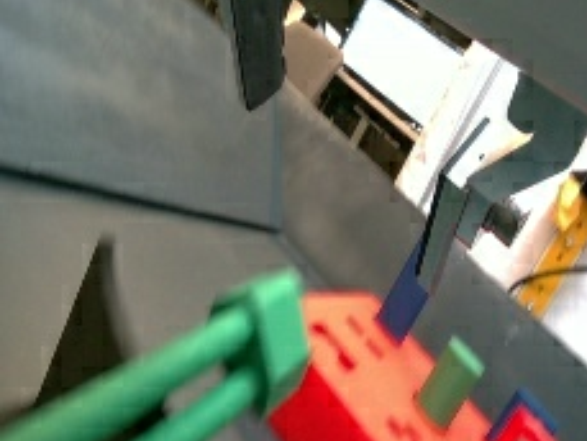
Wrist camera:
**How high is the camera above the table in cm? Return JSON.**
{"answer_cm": 16.2}

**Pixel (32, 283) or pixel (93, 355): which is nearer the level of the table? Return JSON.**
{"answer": "pixel (32, 283)"}

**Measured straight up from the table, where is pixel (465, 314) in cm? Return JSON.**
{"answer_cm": 9.4}

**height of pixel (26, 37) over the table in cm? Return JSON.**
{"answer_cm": 6.4}

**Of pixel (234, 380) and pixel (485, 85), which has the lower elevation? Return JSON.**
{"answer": "pixel (234, 380)"}

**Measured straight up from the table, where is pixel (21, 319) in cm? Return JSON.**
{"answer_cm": 0.0}

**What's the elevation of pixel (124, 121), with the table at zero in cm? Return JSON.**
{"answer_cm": 4.4}

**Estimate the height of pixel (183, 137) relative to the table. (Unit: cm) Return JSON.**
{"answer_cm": 4.9}

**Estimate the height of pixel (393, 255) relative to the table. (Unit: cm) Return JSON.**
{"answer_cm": 8.3}

